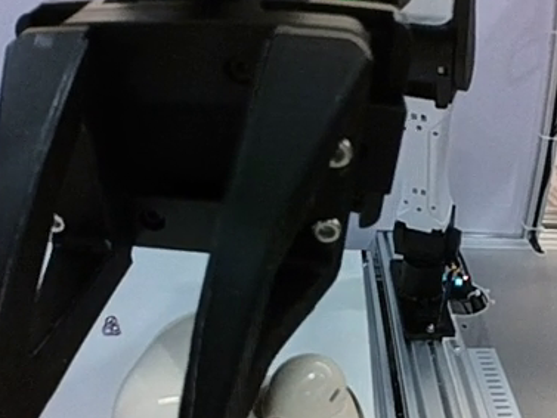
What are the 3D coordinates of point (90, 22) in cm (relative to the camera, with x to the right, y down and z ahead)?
(-4.2, -4.2, 10.2)

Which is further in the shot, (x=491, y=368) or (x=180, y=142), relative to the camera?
(x=491, y=368)

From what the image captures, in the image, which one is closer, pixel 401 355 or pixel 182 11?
pixel 182 11

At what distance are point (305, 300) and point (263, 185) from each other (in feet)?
0.139

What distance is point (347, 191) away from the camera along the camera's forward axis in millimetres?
115

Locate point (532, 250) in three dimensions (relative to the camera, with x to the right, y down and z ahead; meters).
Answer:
(0.458, 0.070, 0.826)

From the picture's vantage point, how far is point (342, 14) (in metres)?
0.114

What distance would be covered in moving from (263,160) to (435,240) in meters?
0.592

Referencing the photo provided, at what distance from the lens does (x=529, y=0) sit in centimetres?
71.0

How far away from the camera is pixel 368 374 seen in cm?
56.9

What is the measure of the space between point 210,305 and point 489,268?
0.800m

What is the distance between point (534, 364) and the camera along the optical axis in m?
0.557

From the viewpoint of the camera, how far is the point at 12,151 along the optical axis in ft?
0.266

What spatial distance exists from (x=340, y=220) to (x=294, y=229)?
3.9cm

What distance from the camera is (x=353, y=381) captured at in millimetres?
556

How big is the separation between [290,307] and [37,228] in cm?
5.5

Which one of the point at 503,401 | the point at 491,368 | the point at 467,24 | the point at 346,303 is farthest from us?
the point at 346,303

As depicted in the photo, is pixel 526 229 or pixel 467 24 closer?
pixel 467 24

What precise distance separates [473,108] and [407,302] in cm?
35.5

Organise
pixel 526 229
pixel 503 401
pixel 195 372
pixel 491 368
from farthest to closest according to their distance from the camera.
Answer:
pixel 526 229, pixel 491 368, pixel 503 401, pixel 195 372

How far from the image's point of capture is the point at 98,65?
10.5 centimetres

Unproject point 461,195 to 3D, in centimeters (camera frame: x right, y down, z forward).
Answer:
(32.7, -2.6, 85.9)

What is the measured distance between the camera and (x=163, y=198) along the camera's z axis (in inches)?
5.01
